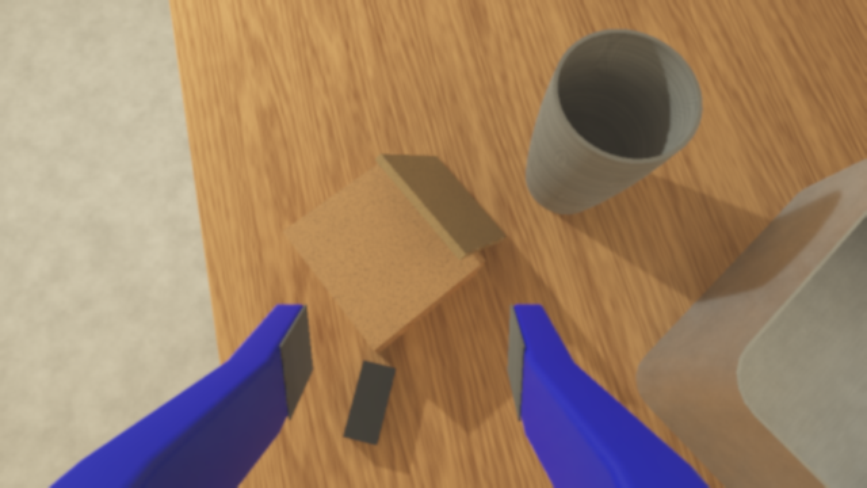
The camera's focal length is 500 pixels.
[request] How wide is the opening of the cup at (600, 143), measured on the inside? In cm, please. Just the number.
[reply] 8.8
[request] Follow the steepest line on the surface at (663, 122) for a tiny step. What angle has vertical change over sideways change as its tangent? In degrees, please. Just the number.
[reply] 86
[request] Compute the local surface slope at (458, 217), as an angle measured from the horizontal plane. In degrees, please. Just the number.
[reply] 53
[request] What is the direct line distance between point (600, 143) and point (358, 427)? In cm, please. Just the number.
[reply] 29.8
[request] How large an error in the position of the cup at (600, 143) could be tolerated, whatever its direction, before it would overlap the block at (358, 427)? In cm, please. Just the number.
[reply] 17.6
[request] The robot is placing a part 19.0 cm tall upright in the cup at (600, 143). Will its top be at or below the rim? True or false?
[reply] False
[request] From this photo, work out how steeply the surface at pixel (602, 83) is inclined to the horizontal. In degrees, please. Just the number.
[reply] 85
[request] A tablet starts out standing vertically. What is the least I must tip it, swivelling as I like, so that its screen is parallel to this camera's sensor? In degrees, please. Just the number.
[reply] 74
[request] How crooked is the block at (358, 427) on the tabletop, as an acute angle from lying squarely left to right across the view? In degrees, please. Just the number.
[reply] 77
